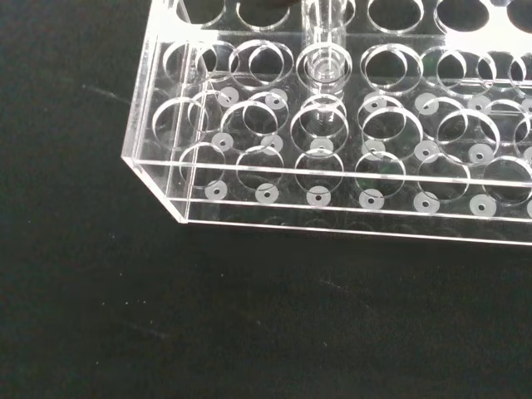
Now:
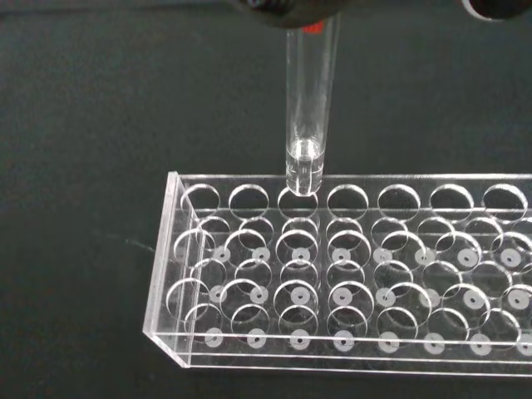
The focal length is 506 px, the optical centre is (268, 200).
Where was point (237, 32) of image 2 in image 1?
out of view
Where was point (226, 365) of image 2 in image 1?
[231, 222]
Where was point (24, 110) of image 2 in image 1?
out of view
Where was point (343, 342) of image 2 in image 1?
[371, 202]
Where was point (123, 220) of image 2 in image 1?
[110, 55]
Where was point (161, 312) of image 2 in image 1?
[146, 138]
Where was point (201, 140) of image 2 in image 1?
out of view
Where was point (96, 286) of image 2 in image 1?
[79, 129]
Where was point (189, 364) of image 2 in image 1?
[187, 218]
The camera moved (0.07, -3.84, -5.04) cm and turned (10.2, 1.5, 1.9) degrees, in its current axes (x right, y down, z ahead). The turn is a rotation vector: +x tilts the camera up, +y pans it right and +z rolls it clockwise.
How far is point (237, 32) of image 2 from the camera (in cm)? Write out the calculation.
Match in image 1: out of view, so can't triangulate
Depth ≈ 40.4 cm
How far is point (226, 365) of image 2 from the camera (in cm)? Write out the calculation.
Match in image 1: (231, 222)
Lens distortion: small
Corrected for the turn = (231, 222) rotated by (-10.2, -1.5, -1.9) degrees = (219, 316)
Shift in y = 316 - 365 = -49 px
Pixels from centre = 316 - 200 = 116 px
Depth = (focal length * move down - pixels from centre * move ahead) / shift = (506 * (-3.84) - 116 * (-5.04)) / (-49) = (-1943.04 - (-584.64)) / (-49) = -1358.4 / (-49) = 27.7 cm
